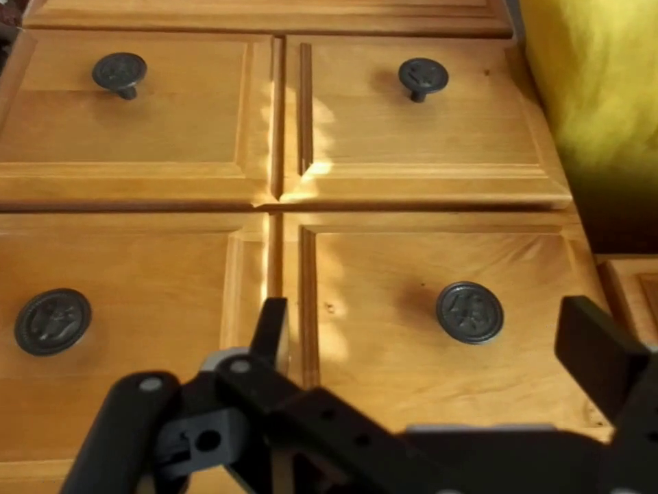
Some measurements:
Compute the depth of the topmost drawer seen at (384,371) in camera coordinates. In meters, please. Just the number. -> 0.232
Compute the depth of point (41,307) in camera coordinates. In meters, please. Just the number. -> 0.218
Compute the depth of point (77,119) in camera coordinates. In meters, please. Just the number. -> 0.302
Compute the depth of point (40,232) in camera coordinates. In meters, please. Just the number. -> 0.263
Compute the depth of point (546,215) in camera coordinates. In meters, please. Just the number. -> 0.291
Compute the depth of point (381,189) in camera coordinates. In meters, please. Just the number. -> 0.294
